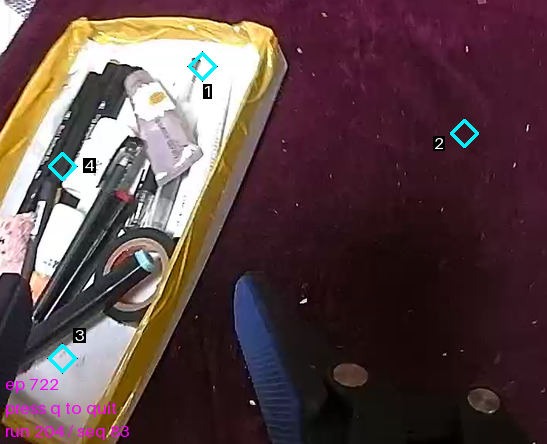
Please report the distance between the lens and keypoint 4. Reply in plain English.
The camera is 0.330 meters from keypoint 4.
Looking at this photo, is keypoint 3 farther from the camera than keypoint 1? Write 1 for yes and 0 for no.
0
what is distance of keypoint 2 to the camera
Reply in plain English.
0.276 meters.
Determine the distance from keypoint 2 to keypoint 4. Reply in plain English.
Looks like 0.283 meters.
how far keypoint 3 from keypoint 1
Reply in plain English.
0.227 meters or so.
